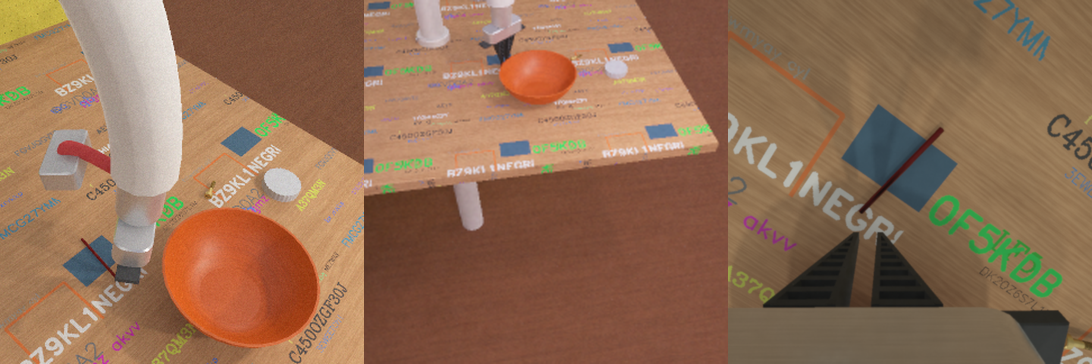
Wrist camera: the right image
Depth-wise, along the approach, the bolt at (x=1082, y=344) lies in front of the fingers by 12 mm.
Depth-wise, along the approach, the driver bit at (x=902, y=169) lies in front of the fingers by 19 mm.
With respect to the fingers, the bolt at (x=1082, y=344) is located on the right.
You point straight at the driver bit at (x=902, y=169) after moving 22 mm right and 38 mm up.
